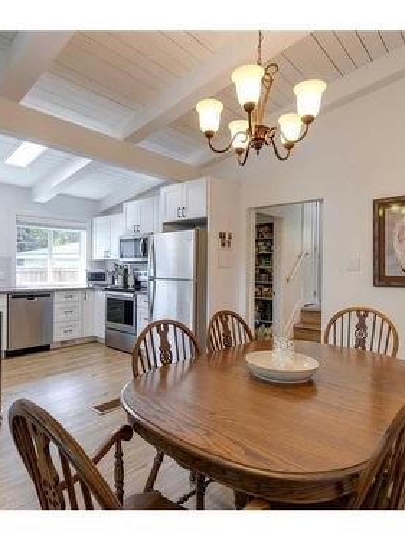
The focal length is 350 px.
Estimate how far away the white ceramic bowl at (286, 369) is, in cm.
147.9
